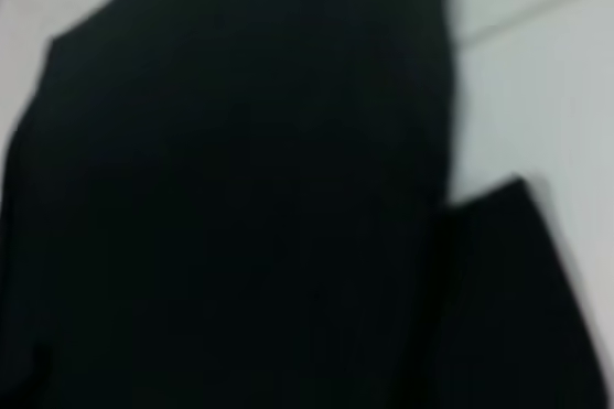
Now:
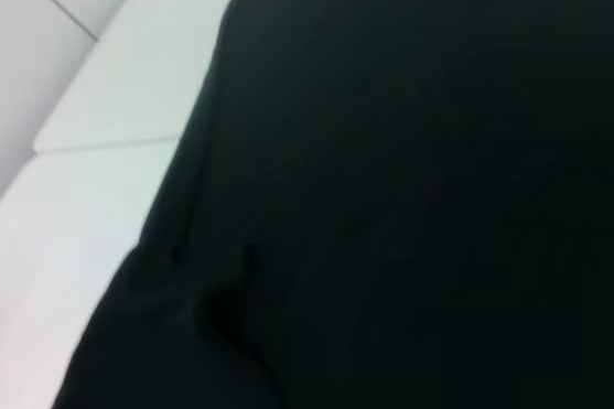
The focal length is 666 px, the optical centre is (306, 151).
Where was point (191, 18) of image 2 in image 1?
out of view
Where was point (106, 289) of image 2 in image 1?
out of view
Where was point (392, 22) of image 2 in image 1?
[129, 125]
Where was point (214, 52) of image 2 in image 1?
[4, 186]
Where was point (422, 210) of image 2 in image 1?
[155, 273]
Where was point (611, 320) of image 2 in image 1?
[262, 314]
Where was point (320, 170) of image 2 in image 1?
[88, 265]
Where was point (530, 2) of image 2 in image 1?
[212, 88]
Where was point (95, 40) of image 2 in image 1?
out of view
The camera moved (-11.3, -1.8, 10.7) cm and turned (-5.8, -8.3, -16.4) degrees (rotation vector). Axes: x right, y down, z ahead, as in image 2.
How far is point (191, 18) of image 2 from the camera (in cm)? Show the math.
Same point in image 1: out of view, so can't triangulate
Depth by eye: about 73.2 cm
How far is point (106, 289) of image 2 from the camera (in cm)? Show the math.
Same point in image 1: out of view, so can't triangulate
Depth by eye: about 51.2 cm
